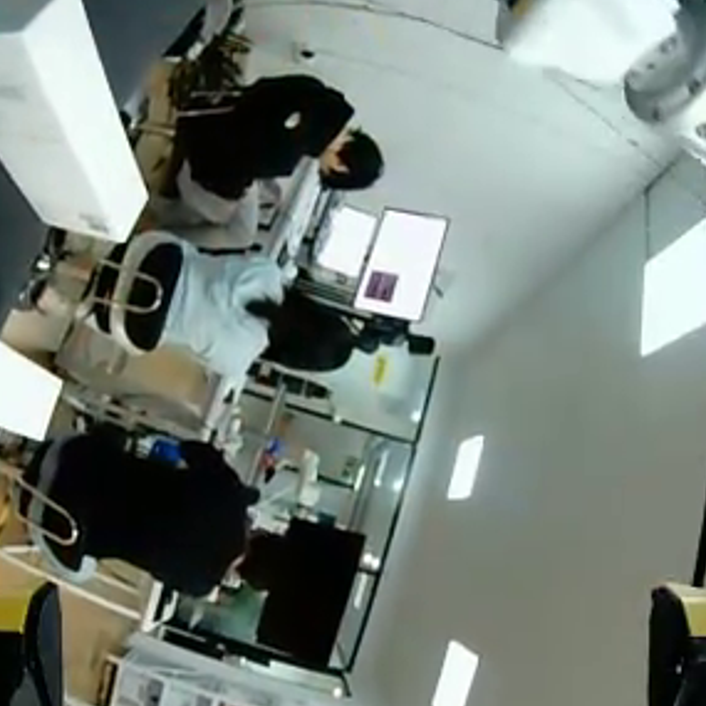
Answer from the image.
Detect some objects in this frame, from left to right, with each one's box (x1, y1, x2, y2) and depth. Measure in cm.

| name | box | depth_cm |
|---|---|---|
| office chair | [82, 230, 186, 357] | 137.1 |
| computer monitor | [258, 520, 364, 671] | 206.9 |
| computer monitor | [354, 211, 448, 322] | 260.6 |

